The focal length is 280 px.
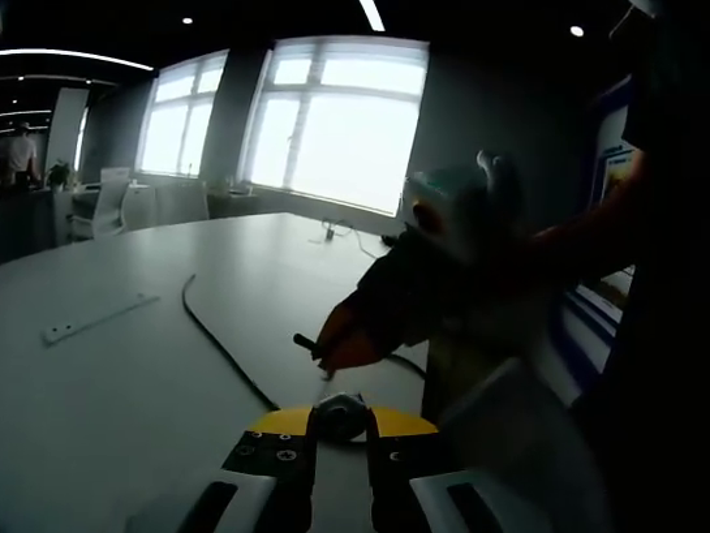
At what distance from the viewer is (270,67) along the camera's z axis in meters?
2.533

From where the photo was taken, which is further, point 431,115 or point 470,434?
point 431,115

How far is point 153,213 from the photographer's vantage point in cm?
275.0

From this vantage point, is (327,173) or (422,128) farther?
(327,173)

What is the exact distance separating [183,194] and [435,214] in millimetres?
1955

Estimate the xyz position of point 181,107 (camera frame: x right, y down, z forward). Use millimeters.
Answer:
(-2521, -2439, 3006)

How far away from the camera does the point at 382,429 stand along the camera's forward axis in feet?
0.285

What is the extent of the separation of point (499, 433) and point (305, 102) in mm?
3024

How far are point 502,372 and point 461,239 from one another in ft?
0.746

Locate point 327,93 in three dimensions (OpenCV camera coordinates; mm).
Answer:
(-252, -1764, 2391)

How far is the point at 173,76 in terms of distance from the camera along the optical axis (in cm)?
300.3

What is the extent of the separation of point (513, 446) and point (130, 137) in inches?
231.28

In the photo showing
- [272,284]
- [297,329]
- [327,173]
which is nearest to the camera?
[297,329]

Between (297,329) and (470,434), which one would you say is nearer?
(470,434)

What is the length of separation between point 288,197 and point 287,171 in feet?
0.968

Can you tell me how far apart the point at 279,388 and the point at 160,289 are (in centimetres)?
40.5

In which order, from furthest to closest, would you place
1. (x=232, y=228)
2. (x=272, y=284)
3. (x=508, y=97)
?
(x=508, y=97) → (x=232, y=228) → (x=272, y=284)

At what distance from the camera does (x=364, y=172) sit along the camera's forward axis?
2.439 m

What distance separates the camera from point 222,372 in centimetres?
35.9

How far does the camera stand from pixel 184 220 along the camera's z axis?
1.609 metres

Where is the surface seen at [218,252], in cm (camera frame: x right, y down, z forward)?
(-47.6, -5.6, 88.0)

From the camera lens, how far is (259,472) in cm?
5.6

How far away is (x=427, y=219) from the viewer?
0.182m
